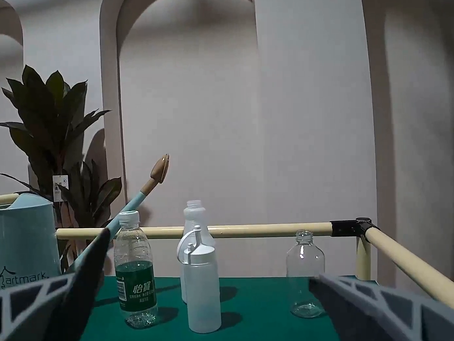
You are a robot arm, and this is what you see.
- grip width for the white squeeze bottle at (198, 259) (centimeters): 5
